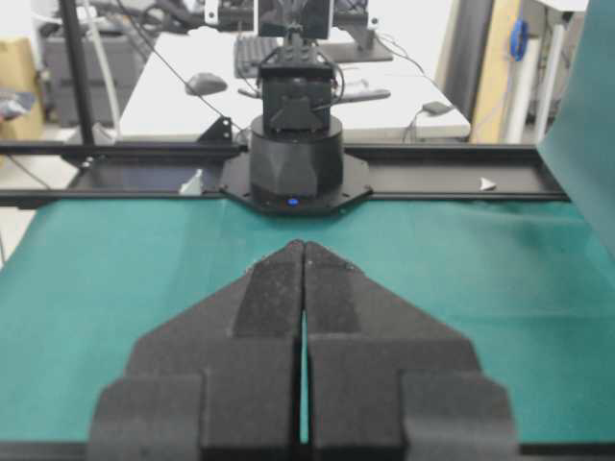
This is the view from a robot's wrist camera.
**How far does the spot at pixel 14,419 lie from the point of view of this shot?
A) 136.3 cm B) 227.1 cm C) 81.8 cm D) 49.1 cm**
D) 49.1 cm

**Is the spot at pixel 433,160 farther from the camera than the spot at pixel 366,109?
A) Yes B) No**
B) No

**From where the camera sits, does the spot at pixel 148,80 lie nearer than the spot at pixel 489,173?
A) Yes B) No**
B) No

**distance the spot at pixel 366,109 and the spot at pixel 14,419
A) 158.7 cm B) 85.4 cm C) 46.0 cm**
B) 85.4 cm

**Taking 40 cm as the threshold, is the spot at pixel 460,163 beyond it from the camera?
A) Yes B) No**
A) Yes

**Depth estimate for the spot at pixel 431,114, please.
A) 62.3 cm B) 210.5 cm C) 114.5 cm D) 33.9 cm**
C) 114.5 cm

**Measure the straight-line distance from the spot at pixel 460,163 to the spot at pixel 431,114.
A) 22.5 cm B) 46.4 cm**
A) 22.5 cm

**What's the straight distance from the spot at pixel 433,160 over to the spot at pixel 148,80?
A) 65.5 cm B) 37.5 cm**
A) 65.5 cm

